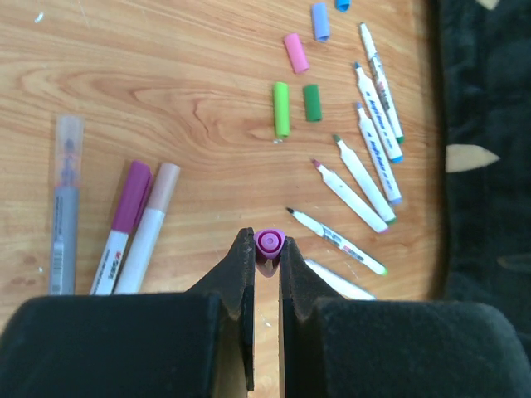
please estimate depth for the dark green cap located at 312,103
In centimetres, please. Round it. 28 centimetres
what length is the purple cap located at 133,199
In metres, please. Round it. 0.04 metres
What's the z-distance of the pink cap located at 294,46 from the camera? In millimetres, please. 267 millimetres
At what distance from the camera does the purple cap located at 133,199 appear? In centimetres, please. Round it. 19 centimetres
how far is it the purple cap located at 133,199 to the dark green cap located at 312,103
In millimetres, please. 167 millimetres
